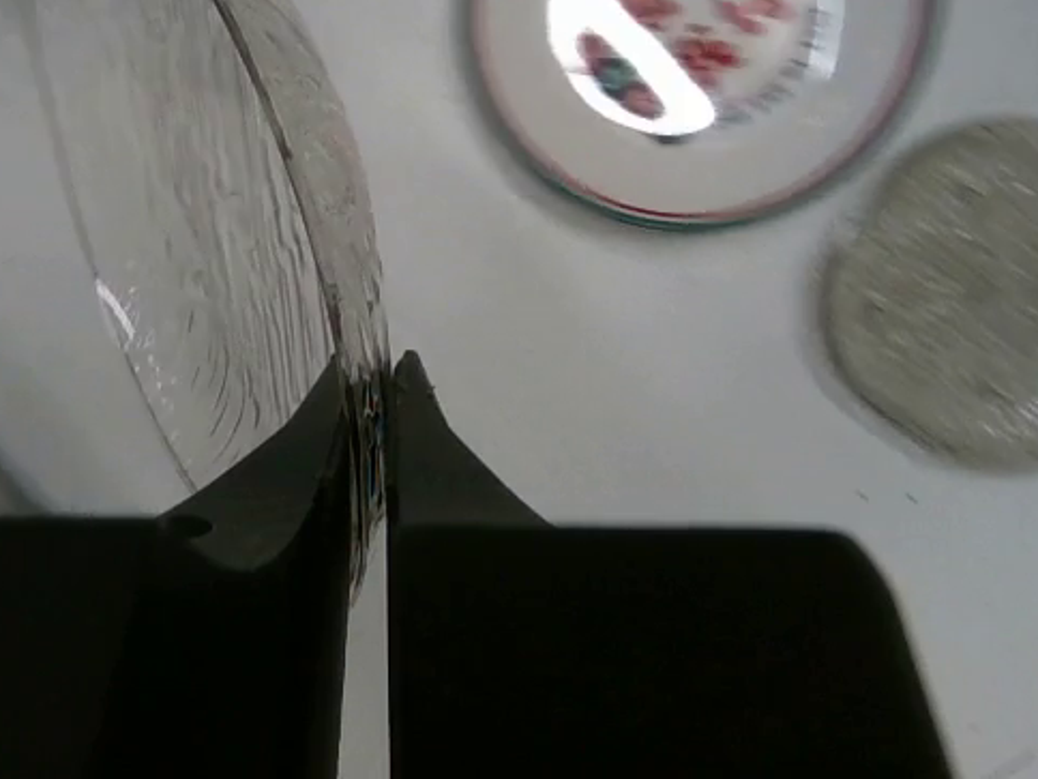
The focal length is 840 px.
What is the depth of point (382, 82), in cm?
40.7
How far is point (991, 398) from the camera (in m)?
0.377
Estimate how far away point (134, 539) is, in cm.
3.4
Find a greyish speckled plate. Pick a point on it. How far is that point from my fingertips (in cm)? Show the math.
Where the fingertips would meet: pixel (378, 370), depth ≈ 14.9 cm
Greyish speckled plate: pixel (966, 292), depth ≈ 37.7 cm
Forward = object depth - fingertip depth = 37.7 - 14.9 = 22.8 cm
Right of the fingertips ≈ 25.6 cm
Down from the fingertips ≈ -0.9 cm
Total distance = sqrt(forward^2 + right^2 + down^2) = sqrt(22.8^2 + 25.6^2 + (-0.9)^2) = 34.3 cm
